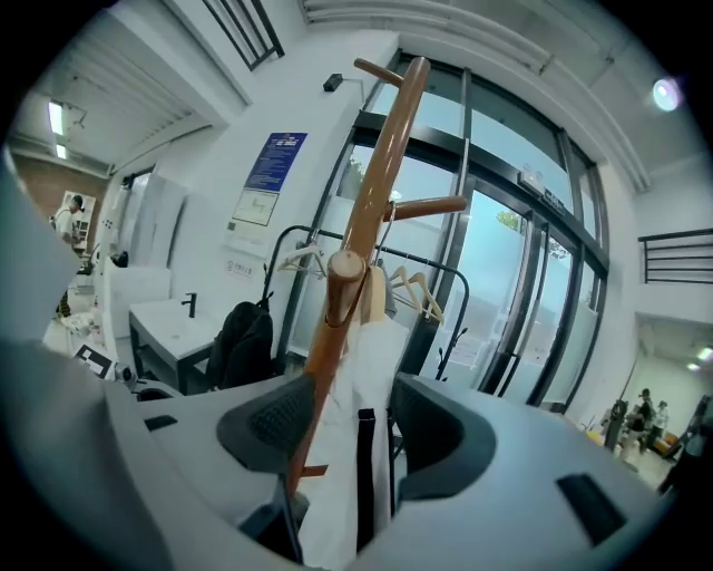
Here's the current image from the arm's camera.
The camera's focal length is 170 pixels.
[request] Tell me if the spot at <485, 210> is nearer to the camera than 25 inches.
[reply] no
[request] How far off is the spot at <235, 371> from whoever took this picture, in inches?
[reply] 26.6
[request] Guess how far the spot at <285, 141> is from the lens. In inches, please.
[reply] 33.2
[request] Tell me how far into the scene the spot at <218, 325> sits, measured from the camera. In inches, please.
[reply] 37.7
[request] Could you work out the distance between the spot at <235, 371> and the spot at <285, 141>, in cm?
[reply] 138.9
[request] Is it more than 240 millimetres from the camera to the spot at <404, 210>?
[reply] no
